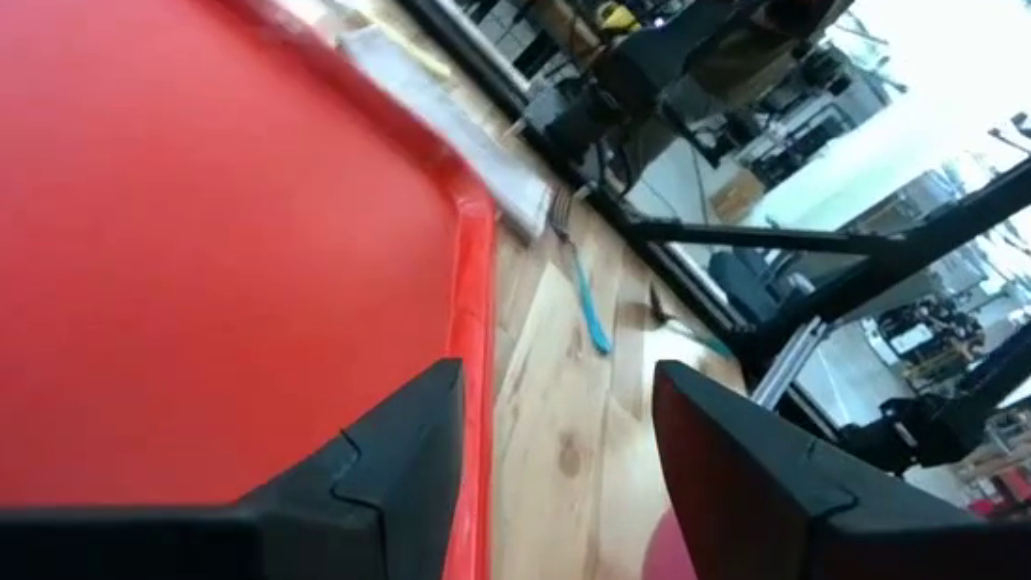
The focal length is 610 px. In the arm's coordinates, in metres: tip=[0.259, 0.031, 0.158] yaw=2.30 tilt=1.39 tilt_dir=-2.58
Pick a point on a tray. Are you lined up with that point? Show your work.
Tray: pixel (469, 319)
Where the gripper would land if lowered straight down: below the image
Error right in the image ≈ 0.078 m
Error up in the image ≈ 0.235 m
Image right, in the arm's axes = (cos(yaw), sin(yaw)) = (cos(2.30), sin(2.30)) = (-0.666, 0.746)
Image up, in the arm's axes = (-sin(yaw), cos(yaw)) = (-0.746, -0.666)
Move = error right * image right + error up * image up = 0.078 * (-0.666, 0.746) + 0.235 * (-0.746, -0.666) = (-0.227, -0.098) m
Target = tip + move = (0.259, 0.031) + (-0.227, -0.098) = (0.032, -0.067) m
Length of the move = sqrt((-0.227)^2 + (-0.098)^2) = 0.247 m
Lined up (within 0.02 m)? 0.247 >= 0.02, so no
